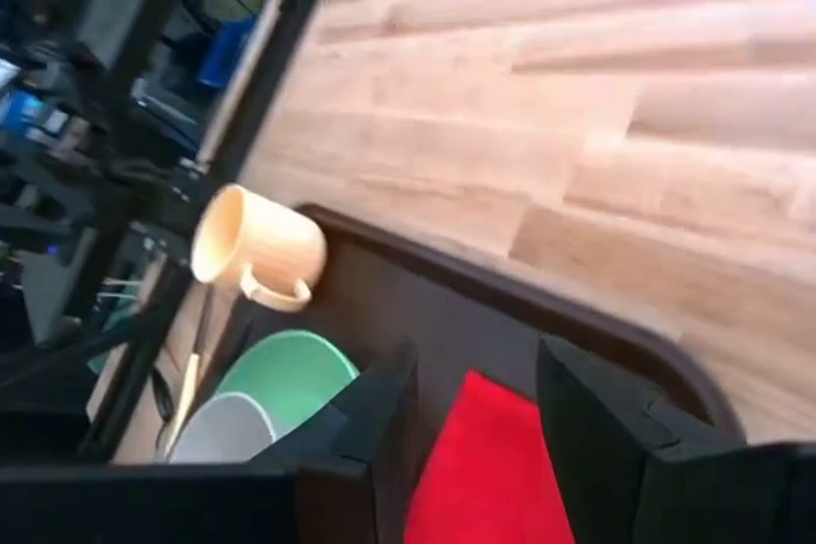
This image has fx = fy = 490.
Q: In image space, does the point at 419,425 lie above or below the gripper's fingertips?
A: below
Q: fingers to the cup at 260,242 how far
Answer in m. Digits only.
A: 0.321
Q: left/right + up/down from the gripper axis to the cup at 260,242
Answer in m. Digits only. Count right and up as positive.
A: (-0.146, -0.059)
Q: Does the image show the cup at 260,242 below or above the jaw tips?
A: above
